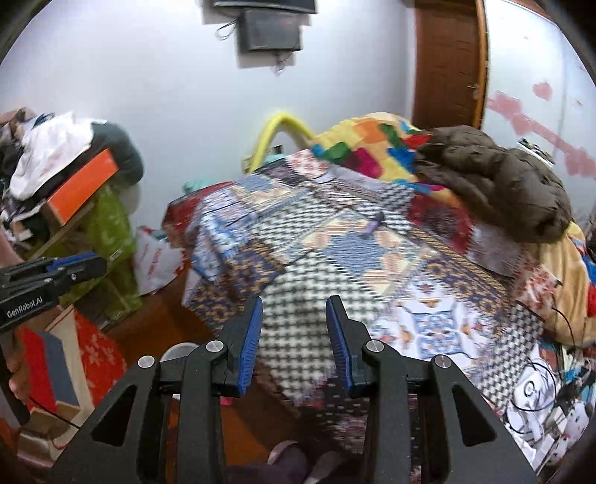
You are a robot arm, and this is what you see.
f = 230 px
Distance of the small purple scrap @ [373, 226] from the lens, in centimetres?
51.7 cm.
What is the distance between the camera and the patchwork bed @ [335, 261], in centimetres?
44.8 cm.
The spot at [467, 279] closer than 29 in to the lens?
Yes.
